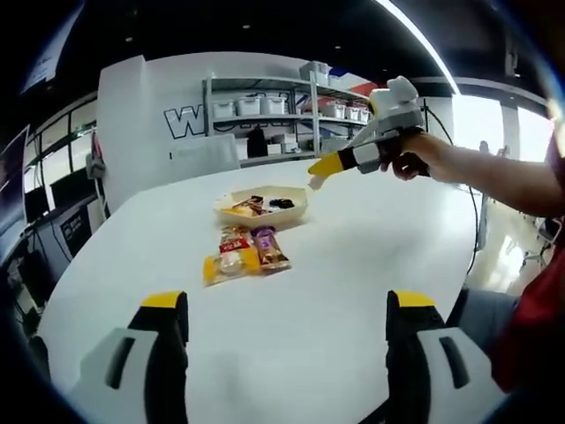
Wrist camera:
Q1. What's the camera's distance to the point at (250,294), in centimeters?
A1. roughly 19.2 cm

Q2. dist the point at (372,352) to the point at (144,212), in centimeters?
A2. roughly 67.5 cm

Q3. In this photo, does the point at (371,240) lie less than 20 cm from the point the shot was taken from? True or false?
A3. false

